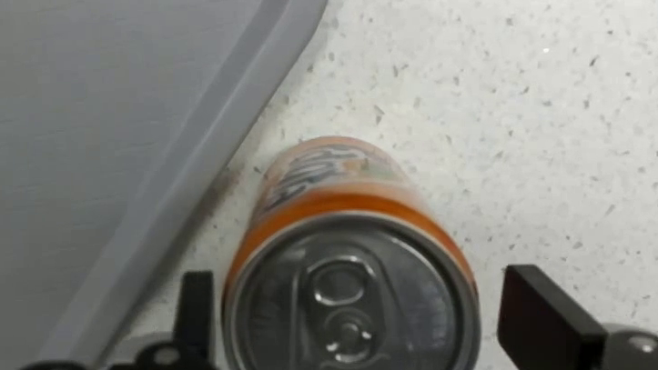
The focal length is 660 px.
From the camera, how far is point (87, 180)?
234 millimetres

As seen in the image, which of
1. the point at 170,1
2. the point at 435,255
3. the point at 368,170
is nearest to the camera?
the point at 435,255

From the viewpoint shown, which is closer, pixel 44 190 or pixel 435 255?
pixel 435 255

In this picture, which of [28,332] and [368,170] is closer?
[368,170]

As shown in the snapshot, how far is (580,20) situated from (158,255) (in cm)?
15.9

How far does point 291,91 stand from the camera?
23.2 centimetres

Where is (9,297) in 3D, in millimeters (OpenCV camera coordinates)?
(-124, 43, 242)

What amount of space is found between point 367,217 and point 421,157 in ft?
0.347

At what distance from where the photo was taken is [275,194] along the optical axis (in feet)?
0.560

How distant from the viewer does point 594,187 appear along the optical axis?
0.795ft

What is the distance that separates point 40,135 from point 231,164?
2.75 inches

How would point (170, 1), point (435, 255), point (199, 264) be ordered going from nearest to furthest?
point (435, 255), point (170, 1), point (199, 264)

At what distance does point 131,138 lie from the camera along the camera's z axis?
231 mm

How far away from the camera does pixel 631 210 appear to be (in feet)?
0.802

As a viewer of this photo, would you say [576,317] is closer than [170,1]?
Yes

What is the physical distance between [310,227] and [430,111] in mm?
110

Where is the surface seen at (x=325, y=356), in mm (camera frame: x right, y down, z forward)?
(-1, 37, 141)

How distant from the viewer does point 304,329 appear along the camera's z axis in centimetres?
14.0

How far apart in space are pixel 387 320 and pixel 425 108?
0.365 feet

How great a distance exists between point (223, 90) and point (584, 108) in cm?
12.0

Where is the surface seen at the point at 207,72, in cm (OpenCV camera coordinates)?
(-4.2, -3.9, 22.8)

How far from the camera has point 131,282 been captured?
228 mm

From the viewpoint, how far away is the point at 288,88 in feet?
0.762
